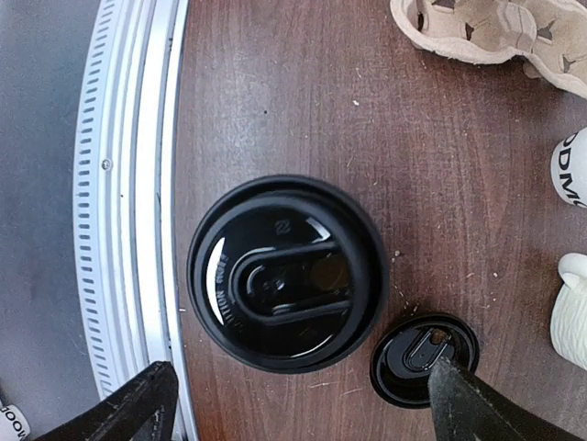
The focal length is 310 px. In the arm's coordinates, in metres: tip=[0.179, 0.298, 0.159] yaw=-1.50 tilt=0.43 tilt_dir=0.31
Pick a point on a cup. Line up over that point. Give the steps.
Cup: at (565, 167)
Going straight down, the gripper lands at: (310, 351)
Gap right in the picture ≈ 0.204 m
Gap up in the picture ≈ 0.091 m
Picture right, in the arm's axes = (cos(yaw), sin(yaw)) = (cos(-1.50), sin(-1.50)) = (0.071, -0.997)
Picture up, in the arm's axes = (-sin(yaw), cos(yaw)) = (0.997, 0.071)
Move = gap right × picture right + gap up × picture up = 0.204 × (0.071, -0.997) + 0.091 × (0.997, 0.071) = (0.105, -0.197) m
Goal = tip + move = (0.179, 0.298) + (0.105, -0.197) = (0.284, 0.101) m
Distance to move = √(0.105² + (-0.197)²) = 0.223 m
Lined up already (within 0.02 m)? 0.223 ≥ 0.02, so no
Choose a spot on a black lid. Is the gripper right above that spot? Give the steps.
Black lid: at (406, 354)
Going straight down, the gripper lands at: (310, 351)
Gap right in the picture ≈ 0.068 m
Gap up in the picture ≈ -0.057 m
Picture right, in the arm's axes = (cos(yaw), sin(yaw)) = (cos(-1.50), sin(-1.50)) = (0.071, -0.997)
Picture up, in the arm's axes = (-sin(yaw), cos(yaw)) = (0.997, 0.071)
Move = gap right × picture right + gap up × picture up = 0.068 × (0.071, -0.997) + (-0.057) × (0.997, 0.071) = (-0.052, -0.072) m
Goal = tip + move = (0.179, 0.298) + (-0.052, -0.072) = (0.127, 0.226) m
Distance to move = √((-0.052)² + (-0.072)²) = 0.089 m
Lined up (within 0.02 m)? 0.089 ≥ 0.02, so no
